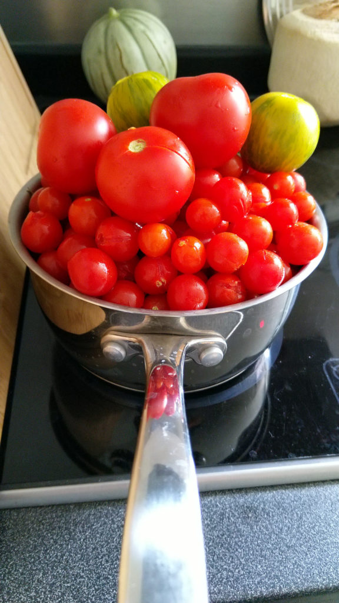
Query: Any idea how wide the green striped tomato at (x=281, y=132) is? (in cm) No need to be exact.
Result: Something like 5 cm.
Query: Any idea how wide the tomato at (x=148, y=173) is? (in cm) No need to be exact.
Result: Something like 6 cm.
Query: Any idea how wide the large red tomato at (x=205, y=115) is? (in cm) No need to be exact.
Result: Something like 7 cm.
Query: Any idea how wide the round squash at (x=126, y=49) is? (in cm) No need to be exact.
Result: Something like 11 cm.
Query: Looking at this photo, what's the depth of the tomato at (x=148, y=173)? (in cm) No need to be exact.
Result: 34 cm.
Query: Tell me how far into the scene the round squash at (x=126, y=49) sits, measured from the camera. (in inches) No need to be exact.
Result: I'd estimate 26 in.
